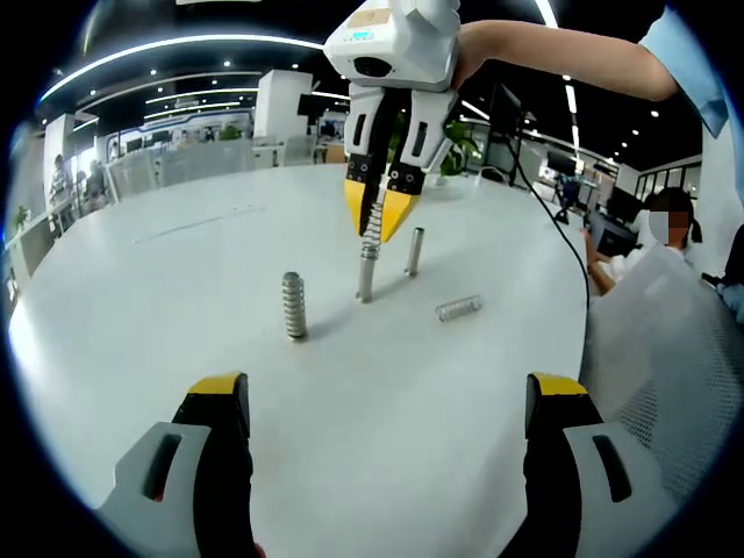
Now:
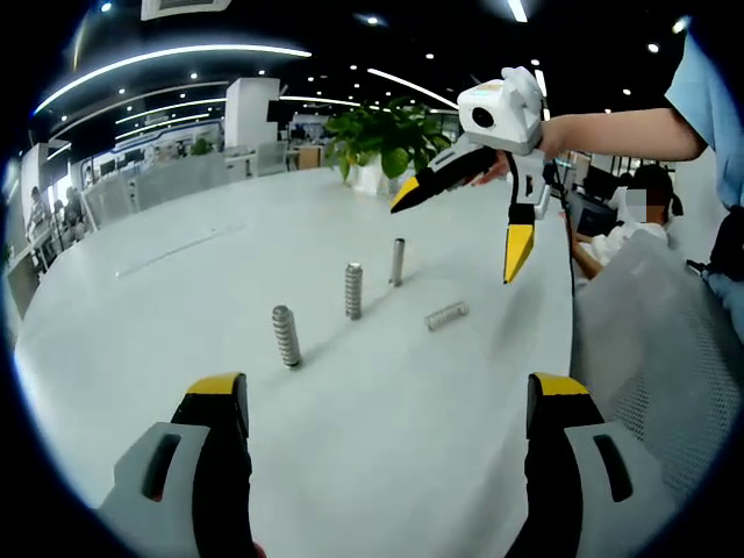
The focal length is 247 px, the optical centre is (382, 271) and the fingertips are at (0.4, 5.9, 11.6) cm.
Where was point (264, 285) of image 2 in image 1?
[276, 262]
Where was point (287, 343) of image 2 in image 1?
[294, 312]
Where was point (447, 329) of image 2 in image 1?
[458, 321]
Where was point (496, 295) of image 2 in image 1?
[510, 295]
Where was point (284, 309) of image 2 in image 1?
[295, 276]
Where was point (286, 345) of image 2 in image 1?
[292, 314]
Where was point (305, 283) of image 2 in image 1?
[319, 263]
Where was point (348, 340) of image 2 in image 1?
[357, 321]
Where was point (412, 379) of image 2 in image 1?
[417, 366]
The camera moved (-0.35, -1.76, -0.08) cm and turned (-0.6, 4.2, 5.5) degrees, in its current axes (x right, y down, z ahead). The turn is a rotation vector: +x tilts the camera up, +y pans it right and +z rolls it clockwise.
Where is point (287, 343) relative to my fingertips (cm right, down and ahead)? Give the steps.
In image 1: (294, 312)
Lens distortion: too large to triangulate
Estimated depth ≈ 16.7 cm
Right of the camera ≈ -7.0 cm
Down from the camera ≈ 5.4 cm
From the fingertips = (right, down, depth) − fingertips = (-7.0, 5.4, 16.7) − (0.4, 5.9, 11.6) = (-7.4, -0.5, 5.1) cm
Would the fingertips close on that exact spot? no
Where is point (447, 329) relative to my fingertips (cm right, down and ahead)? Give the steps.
In image 1: (458, 321)
Lens distortion: small
With the camera's turn undone = (458, 321) rotated by (0.6, -4.2, -5.5) degrees = (443, 311)
Parallax in y = 311 − 329 = -18 px
Pixels from centre = 311 − 271 = 40 px
Depth = (focal length × move down − pixels from centre × move ahead) / parallax = (247 × (-1.76) − 40 × (-0.08)) / (-18) = (-434.72 − (-3.2)) / (-18) = -431.52 / (-18) = 24.0 cm
Right of the camera ≈ 6.6 cm
Down from the camera ≈ 5.9 cm
From the fingertips = (right, down, depth) − fingertips = (6.6, 5.9, 24.0) − (0.4, 5.9, 11.6) = (6.2, 0.0, 12.4) cm
Would the fingertips close on that exact spot? no
